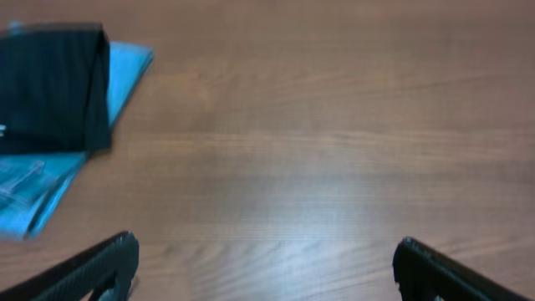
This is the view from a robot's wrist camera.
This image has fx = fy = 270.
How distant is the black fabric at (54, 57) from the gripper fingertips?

approx 43.2 centimetres

